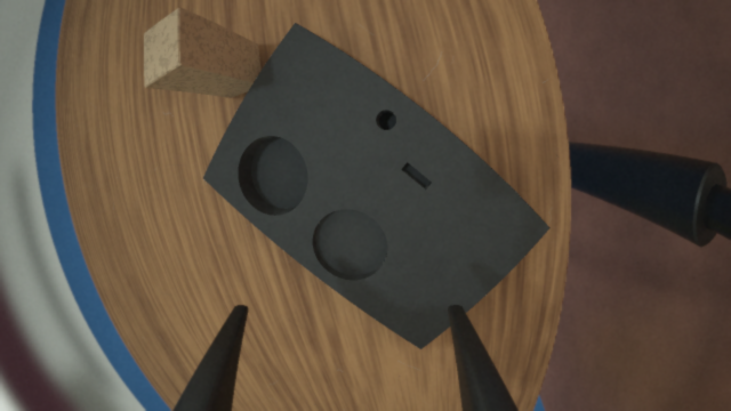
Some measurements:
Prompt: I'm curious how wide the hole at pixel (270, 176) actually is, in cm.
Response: 5

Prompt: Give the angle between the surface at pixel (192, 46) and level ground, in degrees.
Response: 90

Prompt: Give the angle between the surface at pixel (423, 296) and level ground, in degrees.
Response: 0

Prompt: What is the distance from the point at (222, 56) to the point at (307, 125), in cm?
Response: 7

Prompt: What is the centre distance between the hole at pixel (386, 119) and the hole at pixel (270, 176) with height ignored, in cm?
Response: 8

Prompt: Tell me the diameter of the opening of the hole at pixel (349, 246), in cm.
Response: 5

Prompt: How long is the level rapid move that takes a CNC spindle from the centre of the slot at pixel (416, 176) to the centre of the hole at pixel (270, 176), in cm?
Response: 9

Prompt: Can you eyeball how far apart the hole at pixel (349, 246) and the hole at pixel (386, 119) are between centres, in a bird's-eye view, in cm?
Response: 8

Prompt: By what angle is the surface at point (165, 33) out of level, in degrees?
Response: 0

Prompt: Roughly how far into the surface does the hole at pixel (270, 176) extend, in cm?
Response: 2

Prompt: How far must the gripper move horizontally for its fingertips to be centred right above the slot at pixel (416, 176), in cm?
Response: 6

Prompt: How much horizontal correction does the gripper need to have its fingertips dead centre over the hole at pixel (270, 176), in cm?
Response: 8

